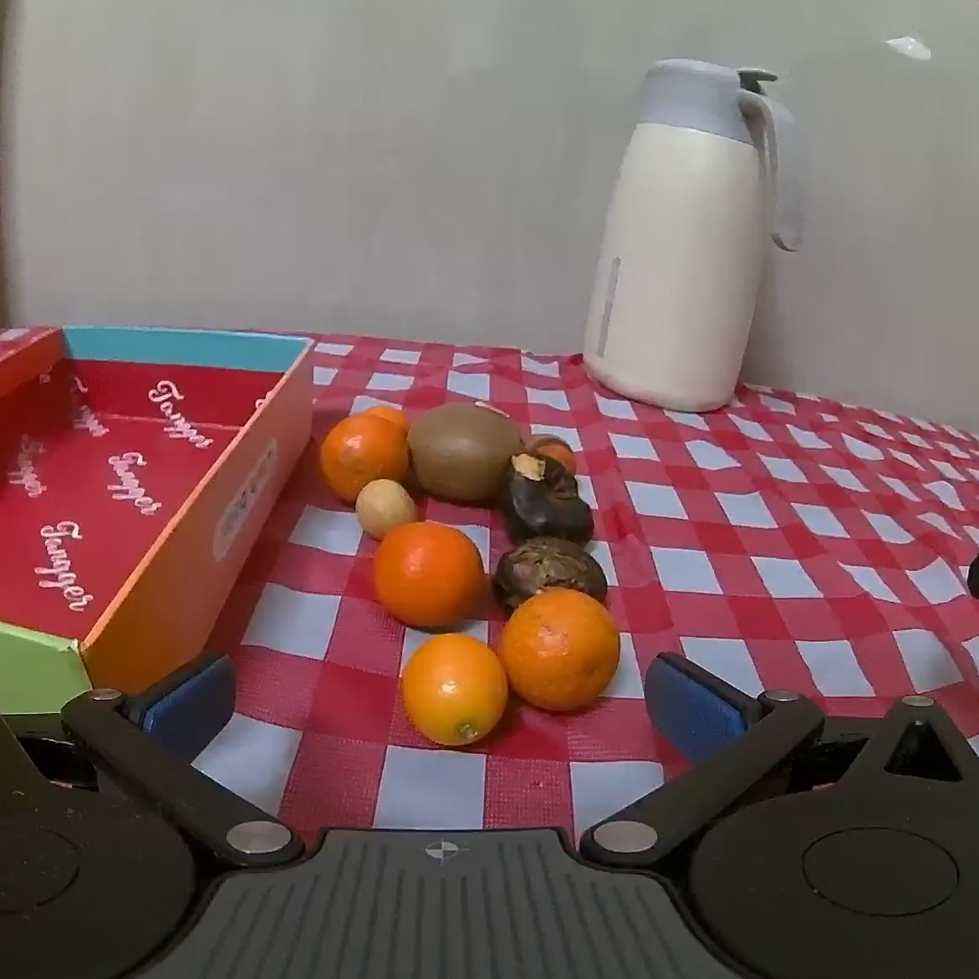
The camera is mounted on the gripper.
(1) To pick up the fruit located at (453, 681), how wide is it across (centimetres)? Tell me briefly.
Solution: To grasp the fruit located at (453, 681), the gripper must open about 3.3 cm.
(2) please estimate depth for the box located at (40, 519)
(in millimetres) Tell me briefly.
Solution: From the viewpoint of this photo, the box located at (40, 519) is 250 mm away.
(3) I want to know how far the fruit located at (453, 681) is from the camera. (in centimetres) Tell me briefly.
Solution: The fruit located at (453, 681) sits 17.5 cm from the camera.
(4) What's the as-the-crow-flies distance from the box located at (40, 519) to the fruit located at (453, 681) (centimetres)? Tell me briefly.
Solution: The distance from the box located at (40, 519) to the fruit located at (453, 681) is 21.0 cm.
